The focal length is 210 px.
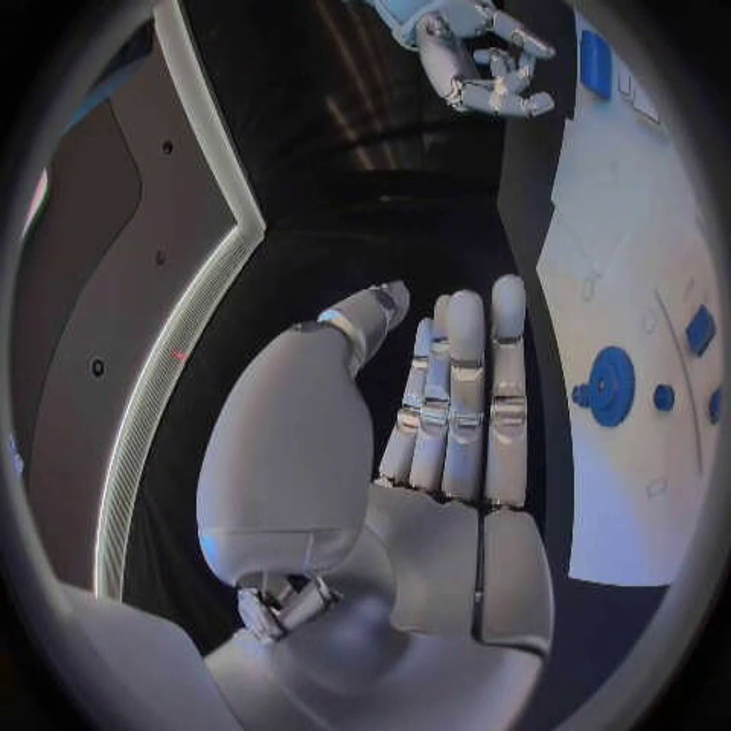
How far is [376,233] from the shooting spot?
86.7 centimetres

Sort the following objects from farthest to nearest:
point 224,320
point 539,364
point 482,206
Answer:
point 224,320, point 482,206, point 539,364

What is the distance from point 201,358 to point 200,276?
407 mm

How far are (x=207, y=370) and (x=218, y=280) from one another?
48.3 cm

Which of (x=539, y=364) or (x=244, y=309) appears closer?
(x=539, y=364)

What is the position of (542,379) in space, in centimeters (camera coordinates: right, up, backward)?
(31.8, -2.0, -29.9)

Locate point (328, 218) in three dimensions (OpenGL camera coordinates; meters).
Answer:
(-0.230, 0.674, -1.052)

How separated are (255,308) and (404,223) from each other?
2.564 ft

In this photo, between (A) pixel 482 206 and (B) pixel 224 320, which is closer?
(A) pixel 482 206

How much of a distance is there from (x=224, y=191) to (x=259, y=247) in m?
0.389

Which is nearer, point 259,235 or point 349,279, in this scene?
point 349,279

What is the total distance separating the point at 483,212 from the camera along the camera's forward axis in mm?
687

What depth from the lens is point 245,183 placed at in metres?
0.982

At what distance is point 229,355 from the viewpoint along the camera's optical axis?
0.849m

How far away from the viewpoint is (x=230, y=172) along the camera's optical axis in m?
0.902

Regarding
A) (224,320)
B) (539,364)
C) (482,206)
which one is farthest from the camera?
(224,320)

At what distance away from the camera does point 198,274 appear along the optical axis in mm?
937

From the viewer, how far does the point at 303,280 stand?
900mm

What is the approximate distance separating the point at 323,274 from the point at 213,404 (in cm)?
67.8

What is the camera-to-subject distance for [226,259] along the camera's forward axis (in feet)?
3.436

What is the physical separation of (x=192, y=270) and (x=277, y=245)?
1.778ft

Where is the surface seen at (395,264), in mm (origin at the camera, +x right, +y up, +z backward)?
(103, 320, -769)

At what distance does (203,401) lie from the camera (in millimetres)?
783
